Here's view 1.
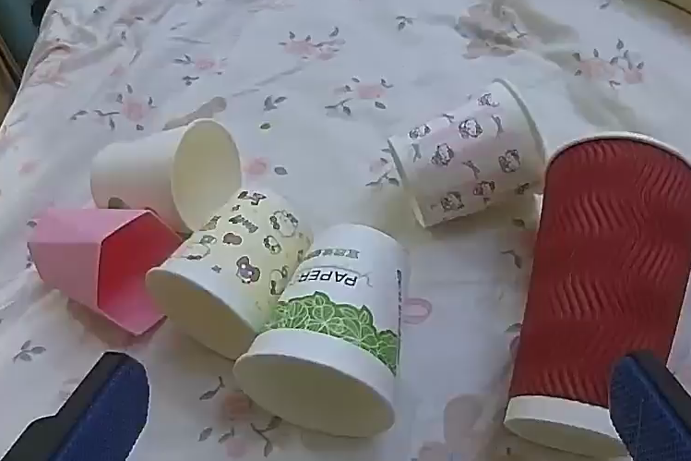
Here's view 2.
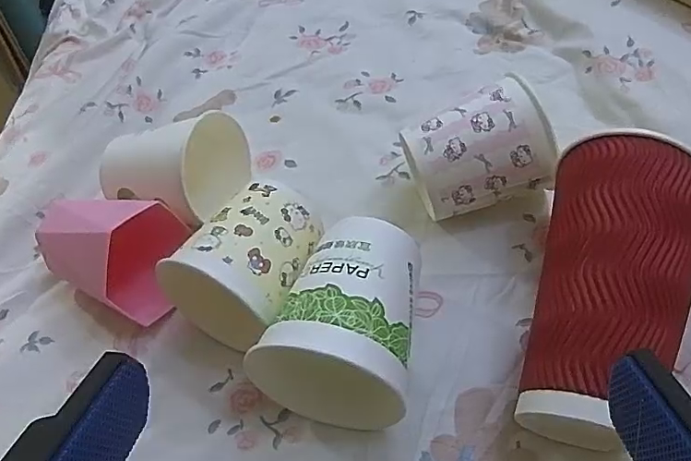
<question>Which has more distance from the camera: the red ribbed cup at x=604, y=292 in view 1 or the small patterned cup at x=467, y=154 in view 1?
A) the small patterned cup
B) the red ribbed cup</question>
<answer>A</answer>
